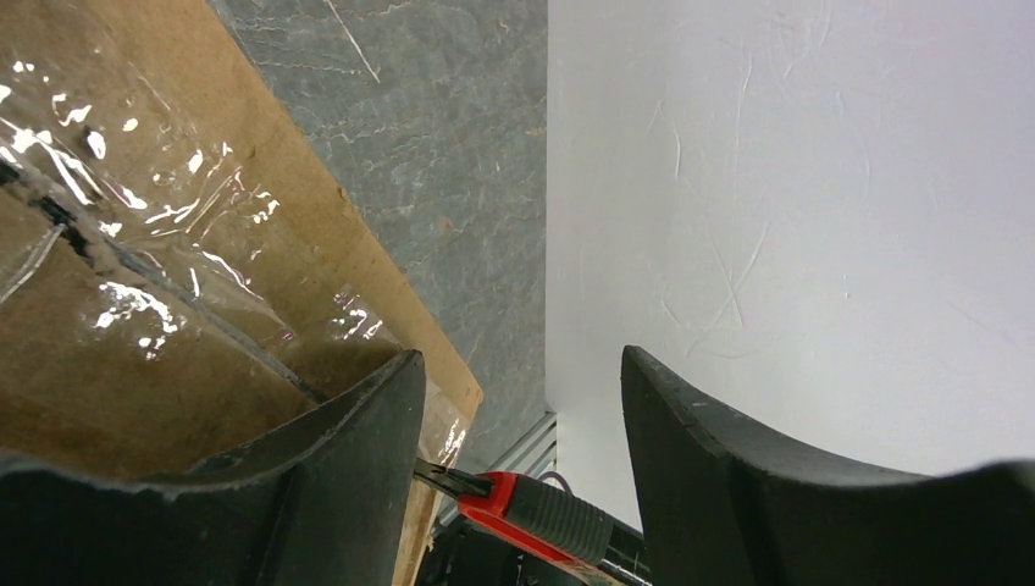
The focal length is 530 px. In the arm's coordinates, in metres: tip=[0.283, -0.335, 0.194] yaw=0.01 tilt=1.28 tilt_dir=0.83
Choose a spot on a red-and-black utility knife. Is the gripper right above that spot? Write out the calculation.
Red-and-black utility knife: pixel (526, 512)
Going straight down, the gripper lands at: (112, 322)
Offset right in the image ≈ -0.002 m
Offset up in the image ≈ -0.044 m
Image right, in the arm's axes = (cos(yaw), sin(yaw)) = (cos(0.01), sin(0.01)) = (1.000, 0.010)
Image up, in the arm's axes = (-sin(yaw), cos(yaw)) = (-0.010, 1.000)
Move = offset right × image right + offset up × image up = -0.002 × (1.000, 0.010) + (-0.044) × (-0.010, 1.000) = (-0.002, -0.044) m
New position = tip + move = (0.283, -0.335) + (-0.002, -0.044) = (0.281, -0.379) m
Distance to move = √((-0.002)² + (-0.044)²) = 0.044 m
Lined up (within 0.02 m)? 0.044 ≥ 0.02, so no
